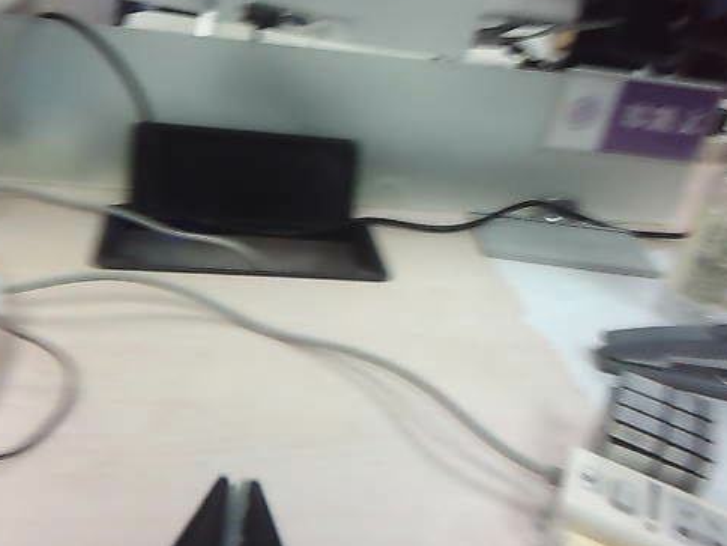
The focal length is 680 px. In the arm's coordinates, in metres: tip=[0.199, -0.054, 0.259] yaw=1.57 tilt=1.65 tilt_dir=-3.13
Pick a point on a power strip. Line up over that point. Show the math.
Power strip: at (643, 518)
Going straight down, the gripper lands: below the picture
Error right in the picture ≈ 0.213 m
Error up in the picture ≈ 0.201 m
Picture right, in the arm's axes = (cos(yaw), sin(yaw)) = (cos(1.57), sin(1.57)) = (0.001, 1.000)
Picture up, in the arm's axes = (-sin(yaw), cos(yaw)) = (-1.000, 0.001)
Move = error right * picture right + error up * picture up = 0.213 * (0.001, 1.000) + 0.201 * (-1.000, 0.001) = (-0.201, 0.213) m
New position = tip + move = (0.199, -0.054) + (-0.201, 0.213) = (-0.002, 0.159) m
Length of the move = sqrt((-0.201)^2 + 0.213^2) = 0.293 m
Already lined up (within 0.02 m)? 0.293 >= 0.02, so no
